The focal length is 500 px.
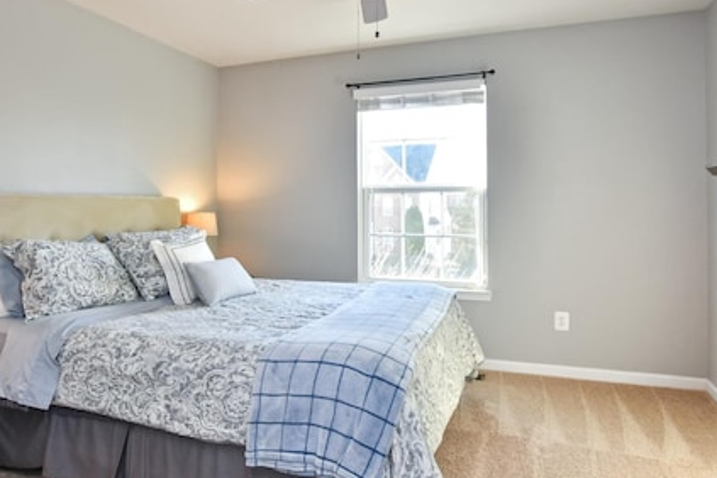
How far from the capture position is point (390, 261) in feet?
13.5

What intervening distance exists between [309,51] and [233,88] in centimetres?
86

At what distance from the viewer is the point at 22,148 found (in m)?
2.84

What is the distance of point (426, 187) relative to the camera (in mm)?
3949

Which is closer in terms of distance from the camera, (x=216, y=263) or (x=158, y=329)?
(x=158, y=329)

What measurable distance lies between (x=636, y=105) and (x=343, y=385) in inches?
117

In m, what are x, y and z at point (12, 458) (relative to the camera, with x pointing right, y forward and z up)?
(-1.62, 2.37, -1.02)

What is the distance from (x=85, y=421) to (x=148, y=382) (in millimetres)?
442

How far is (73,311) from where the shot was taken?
244 cm

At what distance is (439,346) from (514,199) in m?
1.75

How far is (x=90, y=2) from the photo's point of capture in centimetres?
308

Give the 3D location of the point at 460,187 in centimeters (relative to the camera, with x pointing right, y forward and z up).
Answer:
(78, 384, 40)

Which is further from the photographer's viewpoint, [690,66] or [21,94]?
[690,66]

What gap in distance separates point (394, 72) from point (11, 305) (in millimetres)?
3014

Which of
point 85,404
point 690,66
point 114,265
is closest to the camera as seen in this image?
point 85,404

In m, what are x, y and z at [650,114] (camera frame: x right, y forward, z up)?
(2.00, 3.42, 0.86)

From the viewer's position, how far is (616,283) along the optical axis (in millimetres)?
3552

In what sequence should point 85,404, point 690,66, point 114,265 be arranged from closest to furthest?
point 85,404 → point 114,265 → point 690,66

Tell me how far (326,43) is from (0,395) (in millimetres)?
3082

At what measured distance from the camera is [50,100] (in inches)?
117

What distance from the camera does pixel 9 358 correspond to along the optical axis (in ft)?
7.34

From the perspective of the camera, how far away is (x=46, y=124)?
9.74ft

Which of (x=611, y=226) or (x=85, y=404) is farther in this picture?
(x=611, y=226)
